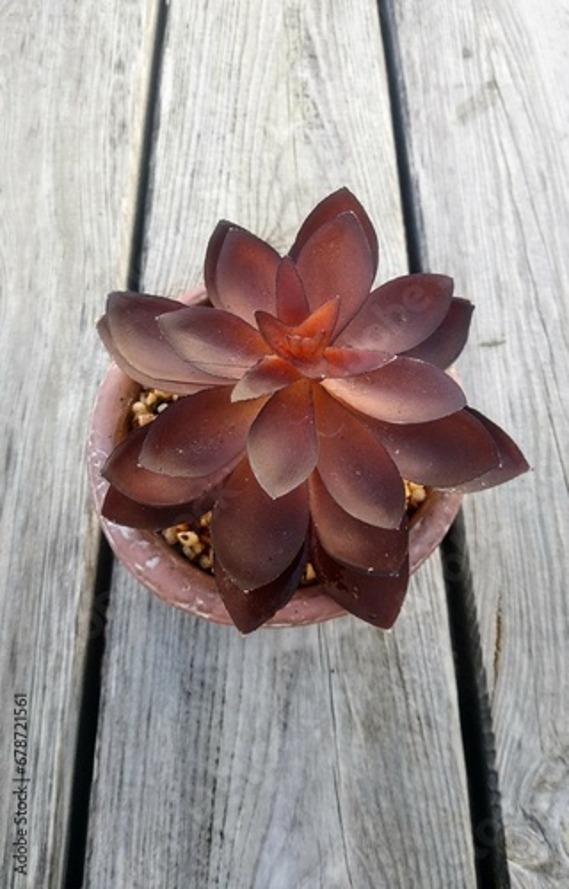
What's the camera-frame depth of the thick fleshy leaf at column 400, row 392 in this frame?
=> About 39.9 centimetres
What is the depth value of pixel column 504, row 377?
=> About 52.9 centimetres
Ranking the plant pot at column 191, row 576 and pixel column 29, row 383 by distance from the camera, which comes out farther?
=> Pixel column 29, row 383
